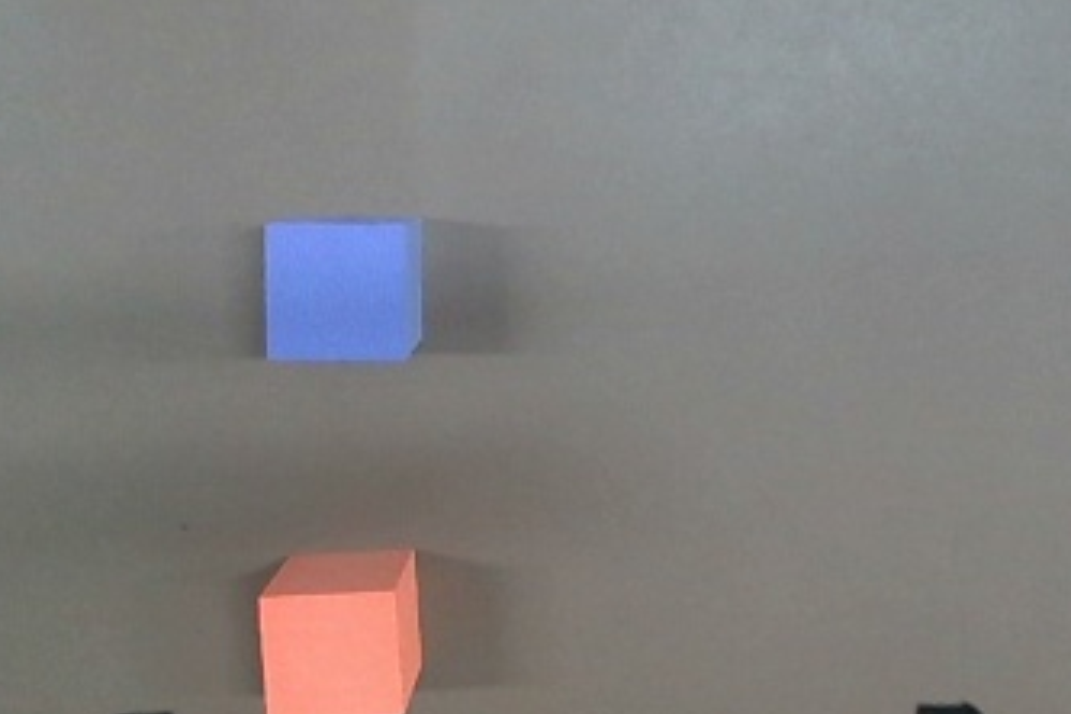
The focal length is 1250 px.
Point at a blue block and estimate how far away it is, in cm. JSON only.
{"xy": [342, 274], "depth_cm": 53.1}
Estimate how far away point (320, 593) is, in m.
0.55
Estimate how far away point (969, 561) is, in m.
0.62
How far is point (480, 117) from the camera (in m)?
0.59
